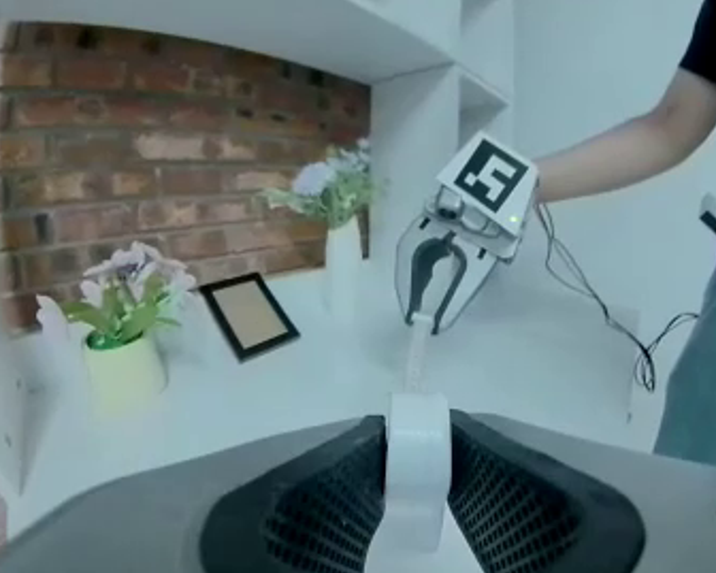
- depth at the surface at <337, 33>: 41.3cm.
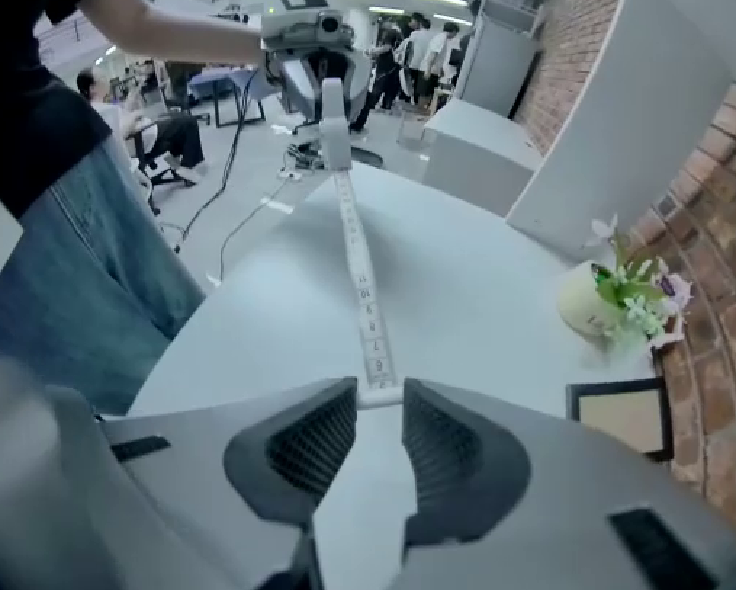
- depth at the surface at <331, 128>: 15.8cm.
